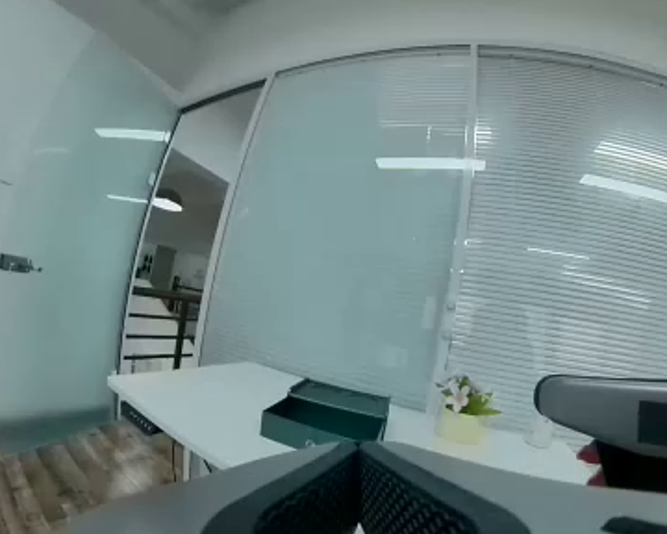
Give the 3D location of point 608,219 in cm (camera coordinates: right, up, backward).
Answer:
(97.9, 20.8, -74.1)

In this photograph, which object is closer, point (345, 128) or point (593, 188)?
point (593, 188)

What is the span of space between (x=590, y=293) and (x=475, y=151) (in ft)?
2.254

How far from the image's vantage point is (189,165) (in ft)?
8.390

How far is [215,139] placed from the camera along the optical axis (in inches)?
94.00

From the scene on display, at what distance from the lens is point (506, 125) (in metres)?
0.980

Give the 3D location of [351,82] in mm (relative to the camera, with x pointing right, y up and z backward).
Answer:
(72, 963, -1350)

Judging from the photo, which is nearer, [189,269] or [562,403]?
[562,403]

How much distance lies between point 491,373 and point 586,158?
0.916 m

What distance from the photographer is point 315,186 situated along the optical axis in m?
1.274

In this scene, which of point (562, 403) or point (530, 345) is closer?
point (562, 403)

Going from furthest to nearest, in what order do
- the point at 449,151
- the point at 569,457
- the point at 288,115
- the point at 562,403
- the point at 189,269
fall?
the point at 189,269
the point at 288,115
the point at 449,151
the point at 569,457
the point at 562,403

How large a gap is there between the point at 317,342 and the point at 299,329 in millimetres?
103

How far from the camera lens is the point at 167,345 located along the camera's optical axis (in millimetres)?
2700

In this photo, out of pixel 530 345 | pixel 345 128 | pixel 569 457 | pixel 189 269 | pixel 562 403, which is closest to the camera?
pixel 562 403

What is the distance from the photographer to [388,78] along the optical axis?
1262 mm

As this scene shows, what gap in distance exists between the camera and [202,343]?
1367mm

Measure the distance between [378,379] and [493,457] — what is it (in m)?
0.487

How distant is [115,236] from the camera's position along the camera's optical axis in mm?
1742

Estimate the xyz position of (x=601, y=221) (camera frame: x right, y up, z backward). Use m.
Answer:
(0.948, 0.198, -0.752)

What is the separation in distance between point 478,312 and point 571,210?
0.522 metres

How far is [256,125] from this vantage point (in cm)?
156.2

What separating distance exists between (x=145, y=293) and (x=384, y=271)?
7.330 feet
